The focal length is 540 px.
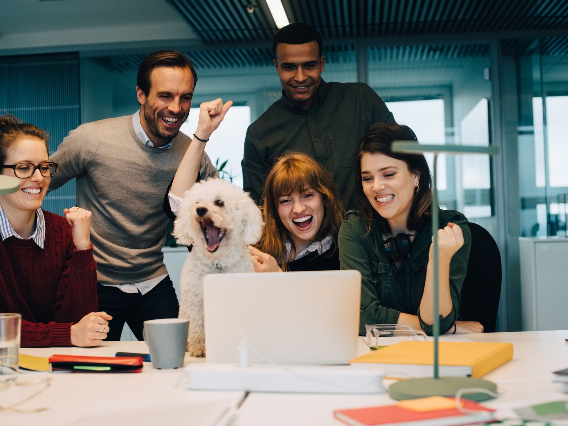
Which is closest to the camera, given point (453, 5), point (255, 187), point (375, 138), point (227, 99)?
point (375, 138)

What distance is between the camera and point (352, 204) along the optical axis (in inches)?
106

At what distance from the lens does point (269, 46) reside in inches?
193

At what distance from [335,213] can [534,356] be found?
1.09 meters

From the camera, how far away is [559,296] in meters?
4.26

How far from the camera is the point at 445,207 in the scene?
468cm

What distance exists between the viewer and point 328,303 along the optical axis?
3.86 feet

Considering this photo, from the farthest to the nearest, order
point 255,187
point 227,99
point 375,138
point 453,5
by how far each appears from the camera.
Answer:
point 227,99 > point 453,5 > point 255,187 > point 375,138

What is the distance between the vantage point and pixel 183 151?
101 inches

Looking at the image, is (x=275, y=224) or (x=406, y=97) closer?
(x=275, y=224)

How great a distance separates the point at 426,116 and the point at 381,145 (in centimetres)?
292

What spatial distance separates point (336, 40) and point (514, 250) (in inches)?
94.7

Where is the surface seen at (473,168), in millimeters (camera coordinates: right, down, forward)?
(1647, -389, 4686)

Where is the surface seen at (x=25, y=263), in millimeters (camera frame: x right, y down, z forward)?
(-896, 174, 1888)

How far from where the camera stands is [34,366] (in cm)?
137

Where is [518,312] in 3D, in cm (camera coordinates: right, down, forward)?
(198, 84, 453)

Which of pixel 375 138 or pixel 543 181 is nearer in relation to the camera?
pixel 375 138

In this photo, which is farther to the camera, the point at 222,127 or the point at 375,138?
the point at 222,127

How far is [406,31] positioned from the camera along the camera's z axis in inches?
186

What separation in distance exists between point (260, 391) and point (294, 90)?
1.90 metres

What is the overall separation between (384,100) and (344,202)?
2453 millimetres

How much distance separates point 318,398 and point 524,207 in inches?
162

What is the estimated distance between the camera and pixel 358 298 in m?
1.21
